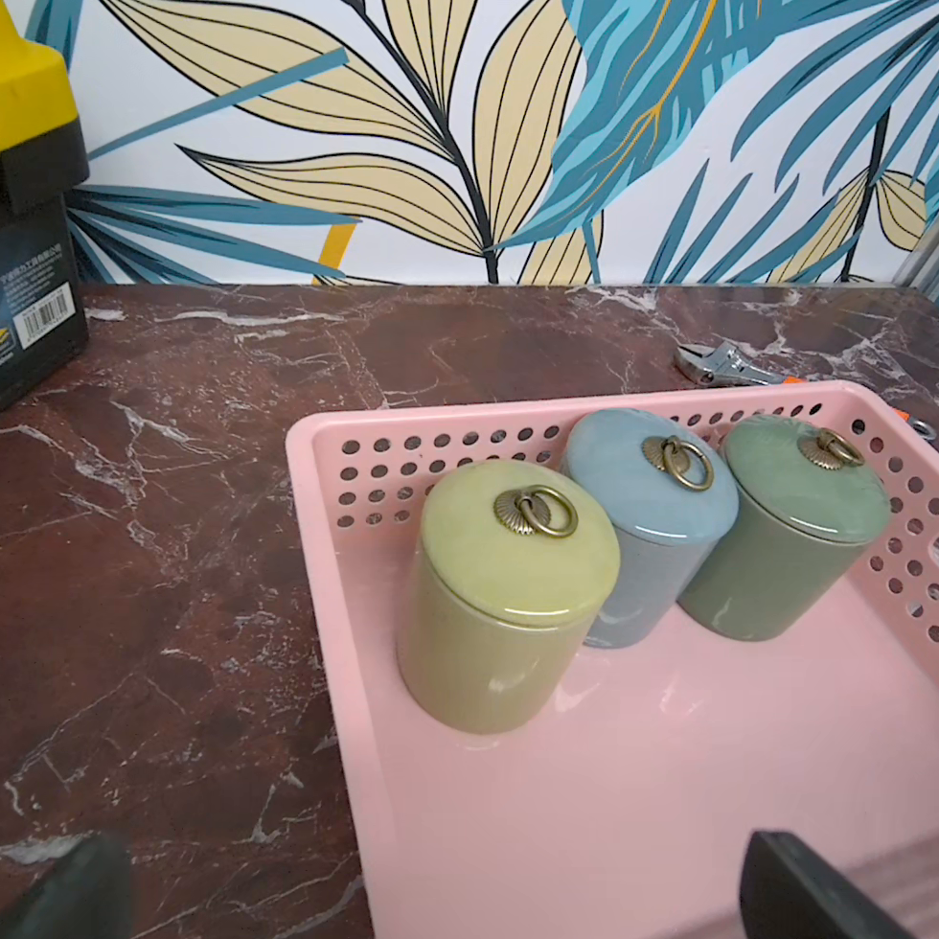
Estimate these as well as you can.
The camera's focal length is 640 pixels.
distance from fingertips to the blue canister located at (656, 476): 21.3 centimetres
the yellow-green canister located at (515, 563) approach depth from the jaw tips: 13.5 centimetres
required lateral move for the yellow-green canister located at (515, 563): Right
fingertips to the green canister located at (815, 500) along approach axis: 19.7 centimetres
TCP lateral offset to the green canister located at (815, 500): Right by 17.3 centimetres
